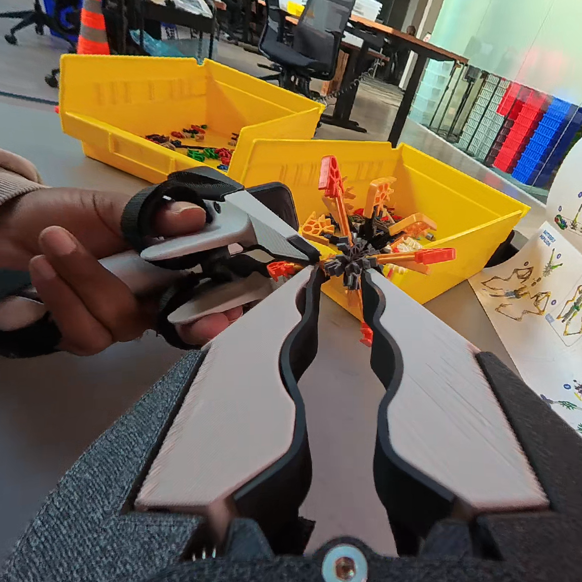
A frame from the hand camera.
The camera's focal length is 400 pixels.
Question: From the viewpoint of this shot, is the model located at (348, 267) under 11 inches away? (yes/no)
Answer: yes

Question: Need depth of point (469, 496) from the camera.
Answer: 2.3 inches

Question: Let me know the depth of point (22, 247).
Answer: 9.1 inches

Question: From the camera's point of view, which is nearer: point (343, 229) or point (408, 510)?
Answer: point (408, 510)

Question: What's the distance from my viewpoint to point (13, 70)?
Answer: 119.0 inches

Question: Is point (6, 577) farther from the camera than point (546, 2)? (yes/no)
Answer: no

